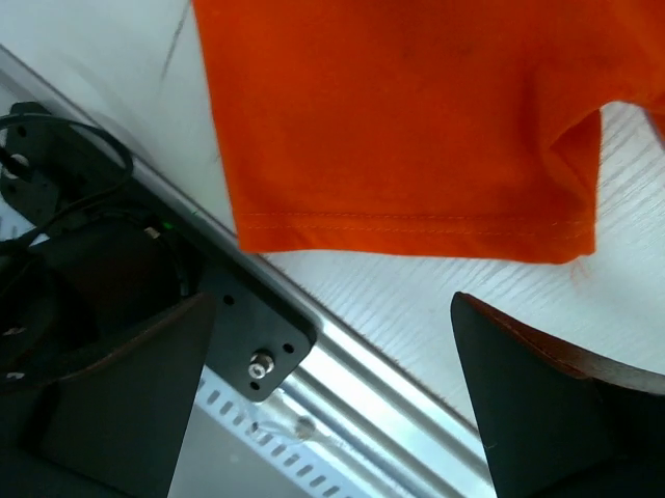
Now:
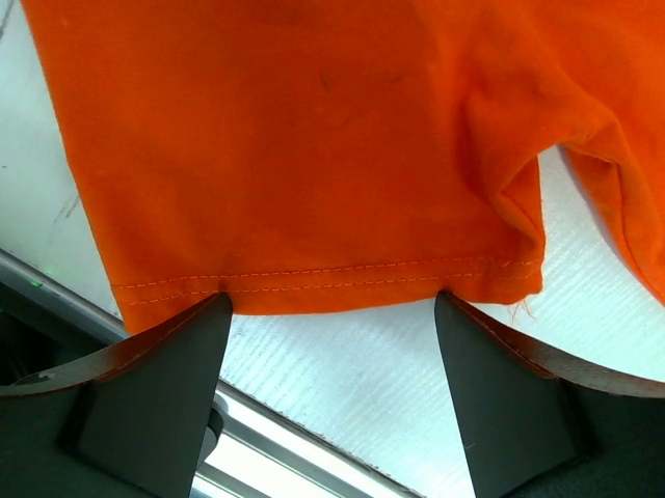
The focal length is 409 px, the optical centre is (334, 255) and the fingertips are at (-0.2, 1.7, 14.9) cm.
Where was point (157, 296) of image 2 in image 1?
[262, 225]
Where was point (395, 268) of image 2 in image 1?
[455, 221]
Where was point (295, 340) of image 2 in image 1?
[379, 273]
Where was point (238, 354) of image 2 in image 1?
[332, 280]
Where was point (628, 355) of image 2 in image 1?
out of view
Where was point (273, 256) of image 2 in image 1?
[354, 201]
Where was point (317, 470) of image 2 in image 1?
[395, 394]
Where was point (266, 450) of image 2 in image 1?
[355, 369]
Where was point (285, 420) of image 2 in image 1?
[366, 343]
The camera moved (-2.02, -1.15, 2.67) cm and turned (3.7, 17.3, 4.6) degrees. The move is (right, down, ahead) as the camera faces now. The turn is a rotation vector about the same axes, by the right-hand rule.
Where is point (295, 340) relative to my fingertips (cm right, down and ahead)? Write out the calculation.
In image 1: (379, 273)
Lens distortion: small
With the camera's turn undone = (379, 273) rotated by (-3.7, -17.3, -4.6) degrees = (257, 301)
Disparity in y = 301 - 340 = -39 px
Pixels from centre = 301 - 255 = 46 px
Depth = (focal length · move down - pixels from centre · move ahead) / disparity = (409 · (-1.15) - 46 · 2.67) / (-39) = (-470.35 - 122.82) / (-39) = -593.17 / (-39) = 15.2 cm
Right of the camera = (x - centre x) · depth / focal length = (295 - 334) · 15.2 / 409 = -1.4 cm
Down from the camera = (y - centre y) · depth / focal length = (340 - 255) · 15.2 / 409 = 3.2 cm
Offset = (right, down, depth) - fingertips = (-1.4, 3.2, 15.2) - (-0.2, 1.7, 14.9) = (-1.2, 1.5, 0.3) cm
Between the fingers? maybe
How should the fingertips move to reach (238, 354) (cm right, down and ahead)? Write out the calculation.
In image 1: (332, 280)
Lens distortion: small
With the camera's turn undone = (332, 280) rotated by (-3.7, -17.3, -4.6) degrees = (207, 314)
Disparity in y = 314 - 354 = -40 px
Pixels from centre = 314 - 255 = 59 px
Depth = (focal length · move down - pixels from centre · move ahead) / disparity = (409 · (-1.15) - 59 · 2.67) / (-40) = (-470.35 - 157.53) / (-40) = -627.88 / (-40) = 15.7 cm
Right of the camera = (x - centre x) · depth / focal length = (238 - 334) · 15.7 / 409 = -3.7 cm
Down from the camera = (y - centre y) · depth / focal length = (354 - 255) · 15.7 / 409 = 3.8 cm
Offset = (right, down, depth) - fingertips = (-3.7, 3.8, 15.7) - (-0.2, 1.7, 14.9) = (-3.5, 2.1, 0.8) cm
Between the fingers? no
